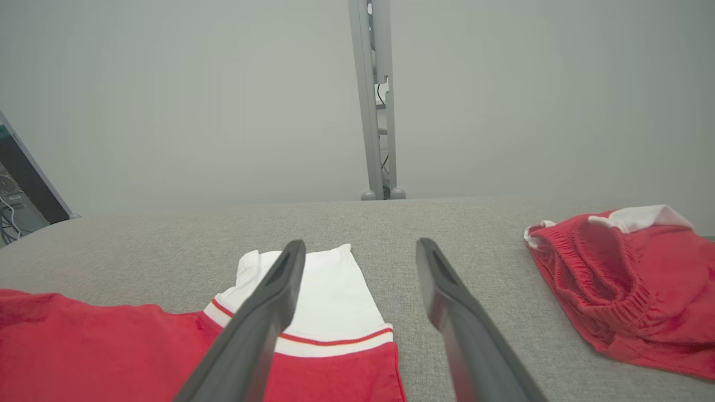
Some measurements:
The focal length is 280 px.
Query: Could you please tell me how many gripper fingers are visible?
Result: There are two gripper fingers.
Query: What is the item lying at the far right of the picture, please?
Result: A crumpled red and white garment
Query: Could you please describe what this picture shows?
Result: Two gripper fingers reach over a grey surface with red and white cloth items on it, in front of a pale wall with a metal post.
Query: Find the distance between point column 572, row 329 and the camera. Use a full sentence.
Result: Measured from the camera, point column 572, row 329 is 19.3 cm away.
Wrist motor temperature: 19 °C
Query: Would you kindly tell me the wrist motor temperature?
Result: The wrist motor temperature is 19 °C.
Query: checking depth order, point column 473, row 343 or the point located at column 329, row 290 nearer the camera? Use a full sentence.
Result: Between point column 473, row 343 and the point located at column 329, row 290, the one closer to the camera is point column 473, row 343.
